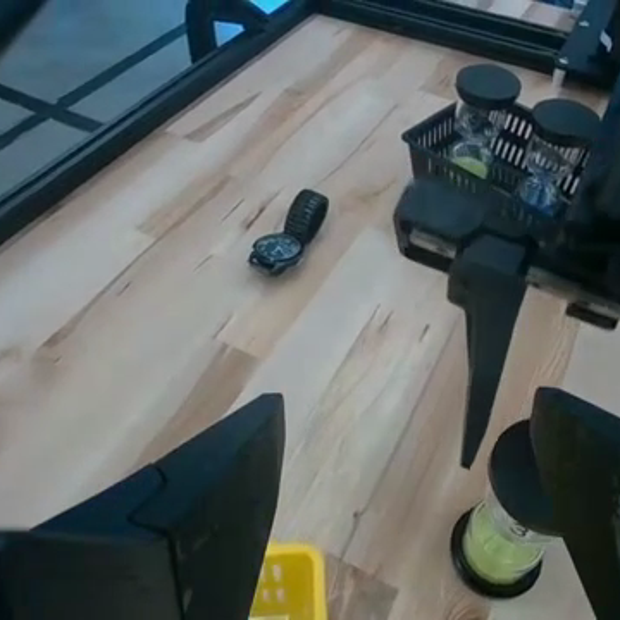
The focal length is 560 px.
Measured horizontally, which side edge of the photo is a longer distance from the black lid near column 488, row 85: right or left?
left
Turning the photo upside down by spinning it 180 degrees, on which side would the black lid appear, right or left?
left
